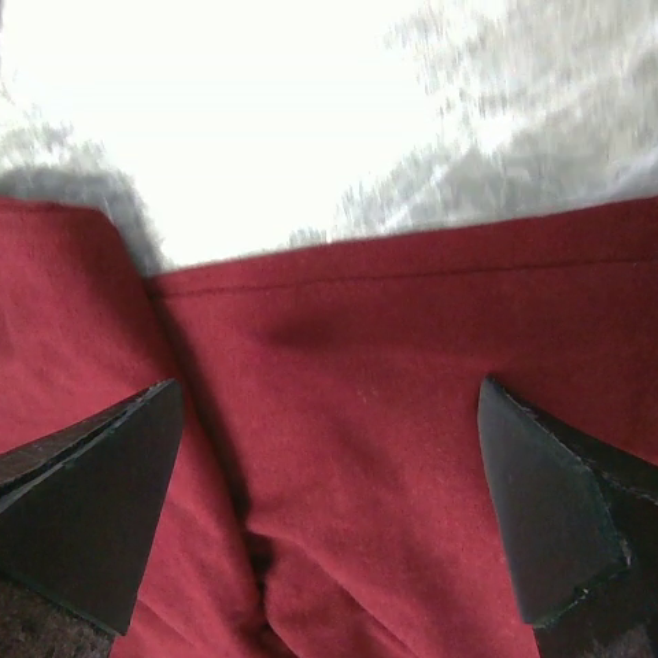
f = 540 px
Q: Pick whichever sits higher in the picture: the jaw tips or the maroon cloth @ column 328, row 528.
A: the jaw tips
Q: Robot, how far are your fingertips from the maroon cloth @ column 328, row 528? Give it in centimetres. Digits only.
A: 5.5
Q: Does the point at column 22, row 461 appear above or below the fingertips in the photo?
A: below
